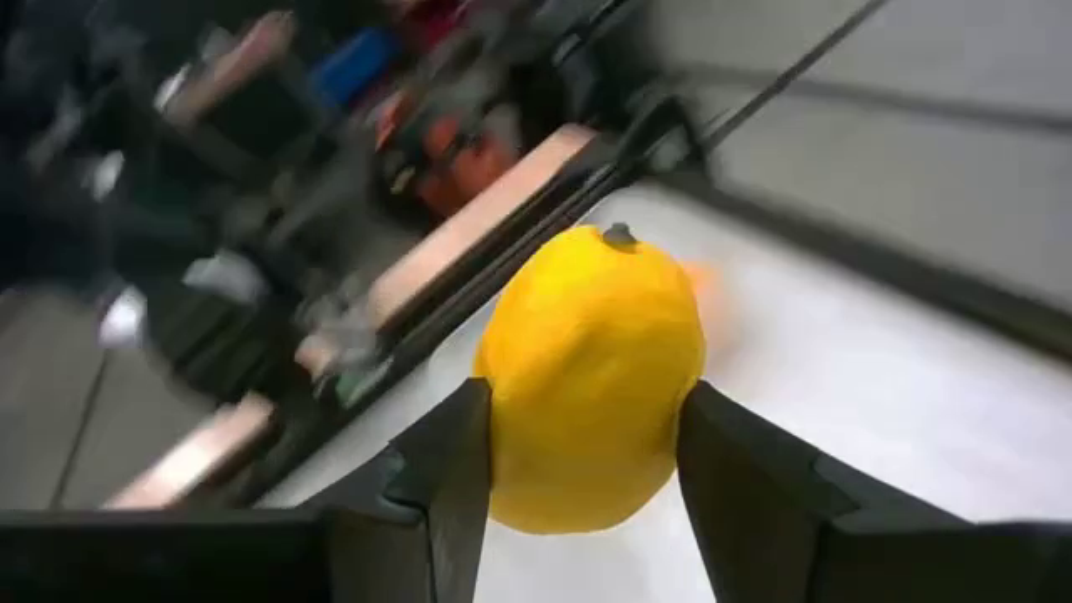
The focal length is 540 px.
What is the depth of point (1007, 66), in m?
1.523
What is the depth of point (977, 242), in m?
1.238
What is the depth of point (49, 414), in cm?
309.9
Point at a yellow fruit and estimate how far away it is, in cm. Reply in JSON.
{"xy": [590, 354], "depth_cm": 9.3}
